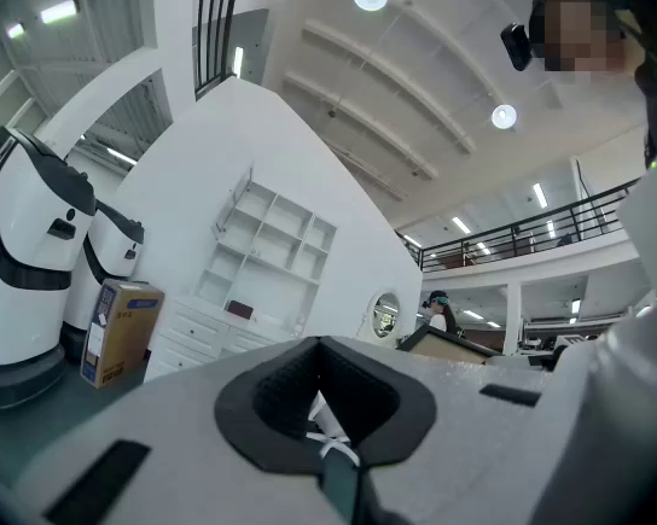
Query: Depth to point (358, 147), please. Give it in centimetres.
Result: 515.2 cm
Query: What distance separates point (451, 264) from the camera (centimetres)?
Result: 477.9 cm
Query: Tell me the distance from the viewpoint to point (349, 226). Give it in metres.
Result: 2.255 m
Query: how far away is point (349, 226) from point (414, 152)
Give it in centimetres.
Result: 486.4 cm
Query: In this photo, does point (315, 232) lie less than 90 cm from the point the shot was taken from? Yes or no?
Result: no
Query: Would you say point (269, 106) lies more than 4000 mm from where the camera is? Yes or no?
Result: no
